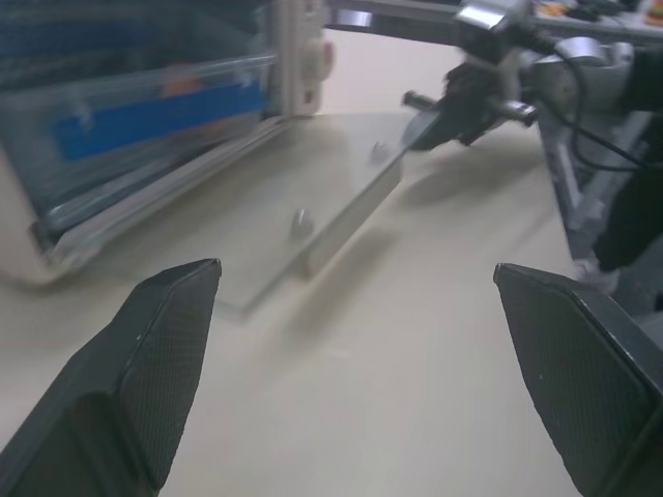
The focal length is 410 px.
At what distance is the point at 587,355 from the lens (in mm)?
67

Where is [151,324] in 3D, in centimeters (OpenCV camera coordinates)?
(-3.0, 1.2, 6.7)

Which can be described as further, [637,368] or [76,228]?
[76,228]

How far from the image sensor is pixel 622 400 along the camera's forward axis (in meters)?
0.061

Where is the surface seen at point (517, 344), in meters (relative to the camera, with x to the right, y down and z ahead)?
(0.042, 0.021, 0.091)

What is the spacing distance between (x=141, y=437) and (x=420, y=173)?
352 millimetres

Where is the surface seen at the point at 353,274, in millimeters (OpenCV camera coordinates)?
(15, 17, 276)

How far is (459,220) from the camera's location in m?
0.332

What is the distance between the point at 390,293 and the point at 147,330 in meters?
0.211

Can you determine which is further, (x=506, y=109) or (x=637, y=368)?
(x=506, y=109)

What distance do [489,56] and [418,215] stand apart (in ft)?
0.485

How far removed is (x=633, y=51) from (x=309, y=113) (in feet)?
1.034

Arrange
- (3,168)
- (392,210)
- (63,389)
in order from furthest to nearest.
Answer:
(392,210), (3,168), (63,389)

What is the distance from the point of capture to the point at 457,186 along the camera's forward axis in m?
0.367

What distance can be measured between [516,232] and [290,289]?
7.37 inches

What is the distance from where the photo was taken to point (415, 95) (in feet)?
1.303

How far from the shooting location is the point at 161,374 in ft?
0.221

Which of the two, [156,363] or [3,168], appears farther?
[3,168]

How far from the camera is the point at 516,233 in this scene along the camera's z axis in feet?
1.056

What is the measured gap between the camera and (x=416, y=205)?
342mm

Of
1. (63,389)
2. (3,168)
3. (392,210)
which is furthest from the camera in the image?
(392,210)

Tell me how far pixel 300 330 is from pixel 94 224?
135 millimetres

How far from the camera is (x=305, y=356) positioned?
22.6 cm
